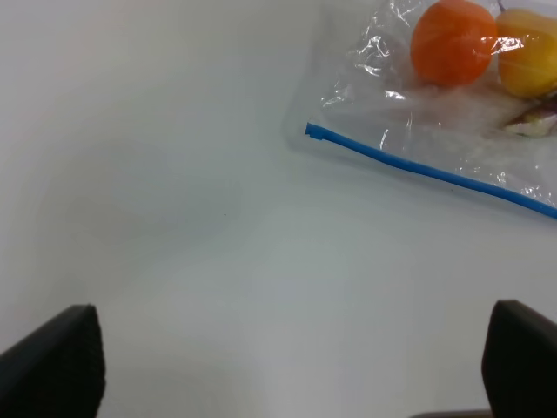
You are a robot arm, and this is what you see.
From the camera, how far is the spot at pixel 336,319 in cm?
=> 41.0 centimetres
From the camera, how far is the spot at pixel 385,239 in cm?
=> 45.5 centimetres
From the camera, how far is the spot at pixel 382,280 in cm?
=> 43.1 centimetres
From the camera, how far is the spot at pixel 193,241 in cm?
=> 44.9 centimetres
From the camera, how far is the spot at pixel 497,174 in cm?
=> 49.9 centimetres
From the camera, how far is the spot at pixel 285,31 in cm?
=> 60.1 centimetres
